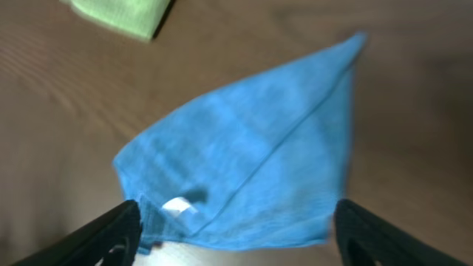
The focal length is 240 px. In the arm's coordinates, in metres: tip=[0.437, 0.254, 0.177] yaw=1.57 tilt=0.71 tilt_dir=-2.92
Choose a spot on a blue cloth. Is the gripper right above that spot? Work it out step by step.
Blue cloth: pixel (245, 154)
Spot straight below the gripper: (265, 204)
Gap right in the image ~ -0.021 m
Gap up in the image ~ 0.057 m
Image right, in the arm's axes = (cos(yaw), sin(yaw)) = (cos(1.57), sin(1.57)) = (0.001, 1.000)
Image up, in the arm's axes = (-sin(yaw), cos(yaw)) = (-1.000, 0.001)
Move = gap right * image right + gap up * image up = -0.021 * (0.001, 1.000) + 0.057 * (-1.000, 0.001) = (-0.057, -0.021) m
New position = tip + move = (0.437, 0.254) + (-0.057, -0.021) = (0.380, 0.233) m
Distance to move = sqrt((-0.057)**2 + (-0.021)**2) = 0.061 m
Lined up (within 0.02 m)? 0.061 >= 0.02, so no
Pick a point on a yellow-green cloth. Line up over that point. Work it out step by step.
Yellow-green cloth: pixel (131, 17)
Spot straight below the gripper: (265, 204)
Gap right in the image ~ -0.171 m
Gap up in the image ~ 0.244 m
Image right, in the arm's axes = (cos(yaw), sin(yaw)) = (cos(1.57), sin(1.57)) = (0.001, 1.000)
Image up, in the arm's axes = (-sin(yaw), cos(yaw)) = (-1.000, 0.001)
Move = gap right * image right + gap up * image up = -0.171 * (0.001, 1.000) + 0.244 * (-1.000, 0.001) = (-0.244, -0.171) m
New position = tip + move = (0.437, 0.254) + (-0.244, -0.171) = (0.193, 0.083) m
Distance to move = sqrt((-0.244)**2 + (-0.171)**2) = 0.298 m
Lined up before the move (within 0.02 m)? 0.298 >= 0.02, so no
